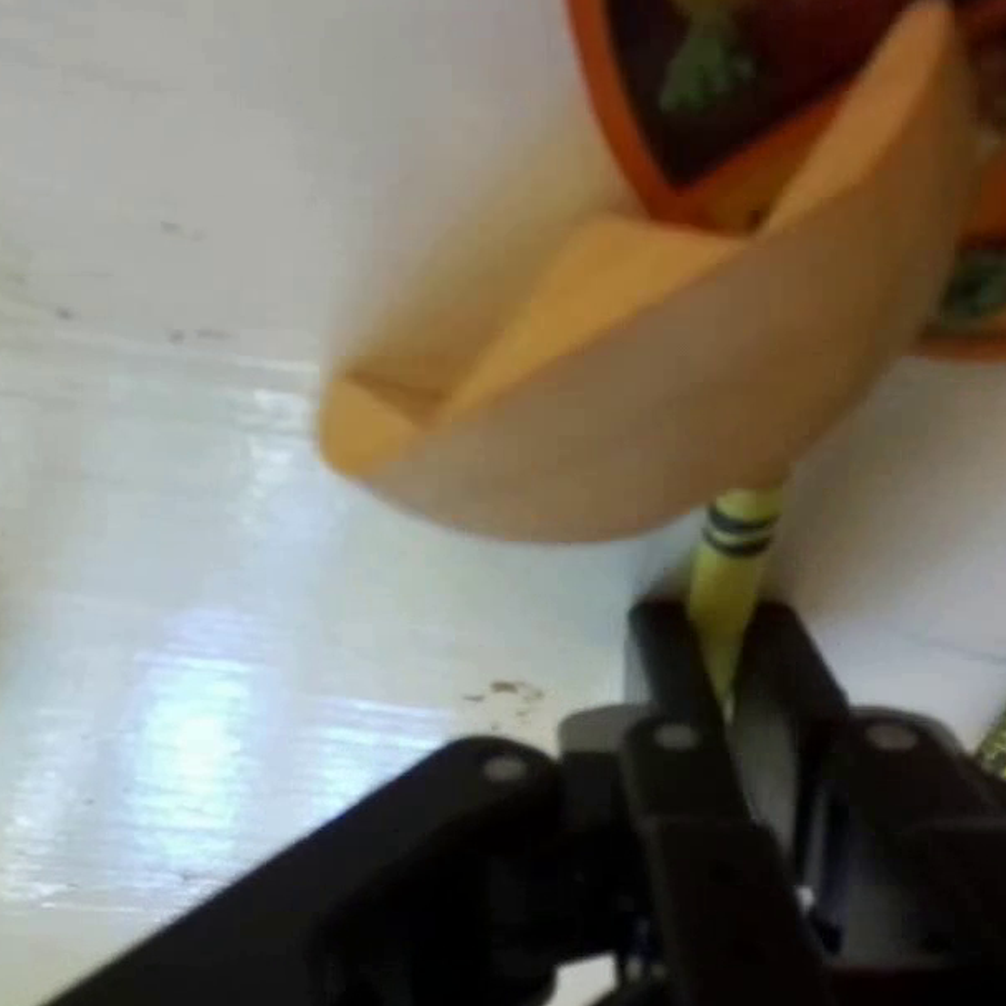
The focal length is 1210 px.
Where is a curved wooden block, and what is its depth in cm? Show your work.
Position in the image: (695, 344)
Edge pixels: (420, 514), (970, 162)
Size in the image = √((970 − 420)² + (514 − 162)²) = 653 px
Physical size ≈ 6.0 cm
Distance from the camera = focal length × physical size / size in the image = 1210 × 6.0 / 653 = 11.1 cm
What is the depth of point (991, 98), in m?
0.111
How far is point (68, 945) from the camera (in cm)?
24.0
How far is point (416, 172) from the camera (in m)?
0.120
